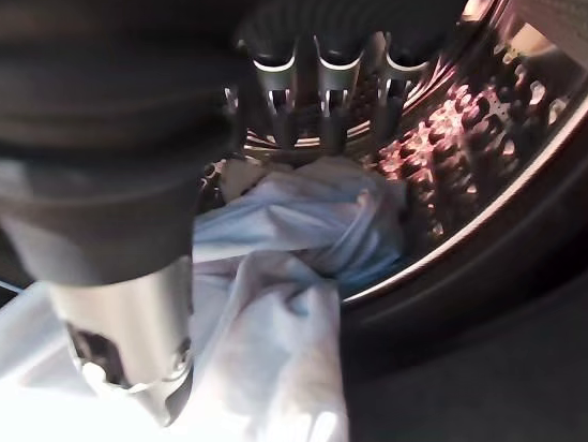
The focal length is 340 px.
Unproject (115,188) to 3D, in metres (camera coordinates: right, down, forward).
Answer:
(-0.028, -0.005, 0.054)

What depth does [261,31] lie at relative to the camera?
68mm

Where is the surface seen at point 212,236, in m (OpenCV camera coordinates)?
(-0.057, 0.011, 0.234)

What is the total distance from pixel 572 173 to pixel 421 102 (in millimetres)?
441

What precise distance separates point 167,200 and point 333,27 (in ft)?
0.156

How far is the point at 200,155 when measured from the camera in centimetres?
6.1

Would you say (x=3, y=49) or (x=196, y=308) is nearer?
(x=3, y=49)

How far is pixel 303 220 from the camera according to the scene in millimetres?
239

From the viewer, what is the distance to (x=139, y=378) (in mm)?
78

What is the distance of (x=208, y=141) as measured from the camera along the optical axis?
0.201ft

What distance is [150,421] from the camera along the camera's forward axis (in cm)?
8.7

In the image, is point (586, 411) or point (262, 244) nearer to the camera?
point (586, 411)

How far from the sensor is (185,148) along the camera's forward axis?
0.058 meters

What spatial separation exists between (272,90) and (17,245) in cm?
10.7

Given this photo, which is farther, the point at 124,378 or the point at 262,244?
the point at 262,244

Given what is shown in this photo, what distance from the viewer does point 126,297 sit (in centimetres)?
6.7

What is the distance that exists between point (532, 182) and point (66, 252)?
0.398 ft

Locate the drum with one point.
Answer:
[469, 136]
